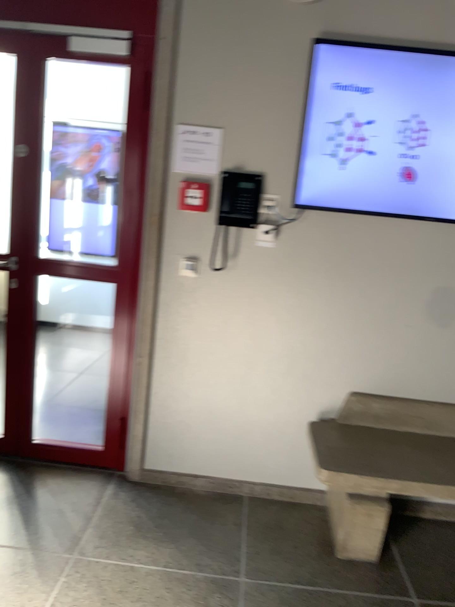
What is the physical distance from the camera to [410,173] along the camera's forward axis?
230cm

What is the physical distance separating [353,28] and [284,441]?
1.98 metres

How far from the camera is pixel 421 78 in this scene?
2230mm

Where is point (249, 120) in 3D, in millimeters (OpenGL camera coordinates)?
(94, 836, -2359)

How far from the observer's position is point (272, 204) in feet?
7.93

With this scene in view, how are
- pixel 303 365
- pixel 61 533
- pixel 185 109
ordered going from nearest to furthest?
pixel 61 533 < pixel 185 109 < pixel 303 365

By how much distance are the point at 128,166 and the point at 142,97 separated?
12.8 inches

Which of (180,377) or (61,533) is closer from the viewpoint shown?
(61,533)

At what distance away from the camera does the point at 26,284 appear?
8.54ft

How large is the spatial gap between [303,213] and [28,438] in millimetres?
1883

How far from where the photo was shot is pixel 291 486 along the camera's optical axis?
8.75 feet

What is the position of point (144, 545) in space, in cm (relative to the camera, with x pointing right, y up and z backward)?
(-36, -104, -217)

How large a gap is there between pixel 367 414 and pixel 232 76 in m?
1.73

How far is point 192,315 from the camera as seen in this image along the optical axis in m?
2.54

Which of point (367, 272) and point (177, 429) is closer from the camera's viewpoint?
point (367, 272)

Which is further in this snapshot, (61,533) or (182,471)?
(182,471)

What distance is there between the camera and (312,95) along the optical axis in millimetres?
2262

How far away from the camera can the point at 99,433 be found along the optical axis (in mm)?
3082

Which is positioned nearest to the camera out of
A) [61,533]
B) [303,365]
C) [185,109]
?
[61,533]

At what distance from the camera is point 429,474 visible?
2.12 metres

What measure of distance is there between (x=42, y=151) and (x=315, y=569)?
7.47ft

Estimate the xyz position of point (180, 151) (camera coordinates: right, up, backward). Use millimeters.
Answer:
(-228, 706, -2402)

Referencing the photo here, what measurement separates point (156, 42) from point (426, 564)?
8.67ft
